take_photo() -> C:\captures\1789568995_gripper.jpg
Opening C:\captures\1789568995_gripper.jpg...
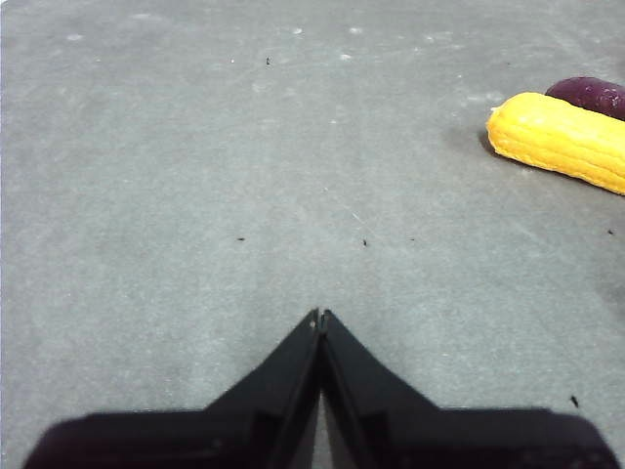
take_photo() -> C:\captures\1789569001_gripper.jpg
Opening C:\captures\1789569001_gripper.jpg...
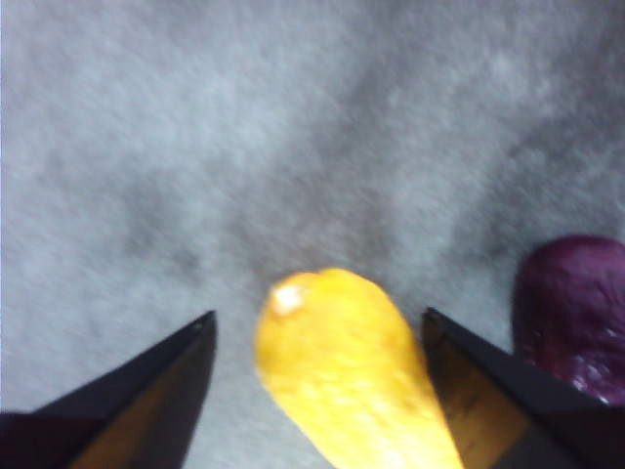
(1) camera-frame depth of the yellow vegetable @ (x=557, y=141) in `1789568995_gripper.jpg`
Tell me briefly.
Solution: The camera is 28.6 centimetres from the yellow vegetable @ (x=557, y=141) in `1789568995_gripper.jpg`.
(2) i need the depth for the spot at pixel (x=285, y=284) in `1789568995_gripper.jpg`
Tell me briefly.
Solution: 23.3 centimetres.
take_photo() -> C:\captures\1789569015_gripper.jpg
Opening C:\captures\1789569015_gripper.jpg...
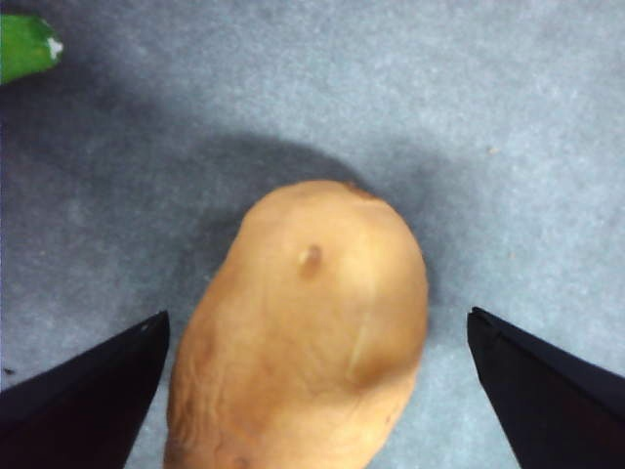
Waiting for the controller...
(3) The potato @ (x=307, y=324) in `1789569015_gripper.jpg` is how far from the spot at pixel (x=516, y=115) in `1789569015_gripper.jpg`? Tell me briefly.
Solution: ~9.0 centimetres
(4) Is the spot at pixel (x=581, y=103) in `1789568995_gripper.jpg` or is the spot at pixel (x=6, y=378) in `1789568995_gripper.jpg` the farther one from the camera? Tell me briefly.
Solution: The more distant is the spot at pixel (x=581, y=103) in `1789568995_gripper.jpg`.
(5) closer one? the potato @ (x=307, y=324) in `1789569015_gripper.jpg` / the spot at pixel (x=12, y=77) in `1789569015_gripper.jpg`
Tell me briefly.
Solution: That's the potato @ (x=307, y=324) in `1789569015_gripper.jpg`.
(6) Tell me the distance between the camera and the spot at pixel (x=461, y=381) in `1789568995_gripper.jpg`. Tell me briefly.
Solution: It's 19.4 centimetres away.
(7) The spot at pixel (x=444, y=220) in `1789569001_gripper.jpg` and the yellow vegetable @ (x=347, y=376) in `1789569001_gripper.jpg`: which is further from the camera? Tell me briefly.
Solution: The spot at pixel (x=444, y=220) in `1789569001_gripper.jpg`, I'd say.
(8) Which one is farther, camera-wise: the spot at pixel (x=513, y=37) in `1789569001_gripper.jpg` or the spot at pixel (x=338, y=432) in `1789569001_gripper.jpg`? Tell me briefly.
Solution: The farther one is the spot at pixel (x=513, y=37) in `1789569001_gripper.jpg`.
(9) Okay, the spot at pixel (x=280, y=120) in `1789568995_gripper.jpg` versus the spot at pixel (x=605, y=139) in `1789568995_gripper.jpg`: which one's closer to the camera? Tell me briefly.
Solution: The spot at pixel (x=605, y=139) in `1789568995_gripper.jpg` is nearer.
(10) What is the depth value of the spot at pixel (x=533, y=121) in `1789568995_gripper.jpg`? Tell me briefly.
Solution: Around 29.0 centimetres.
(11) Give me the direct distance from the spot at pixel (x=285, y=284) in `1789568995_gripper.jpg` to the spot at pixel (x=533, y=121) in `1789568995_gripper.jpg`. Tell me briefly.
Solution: They're about 19.4 centimetres apart.
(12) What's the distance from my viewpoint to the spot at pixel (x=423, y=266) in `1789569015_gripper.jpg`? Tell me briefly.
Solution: 11.8 centimetres.
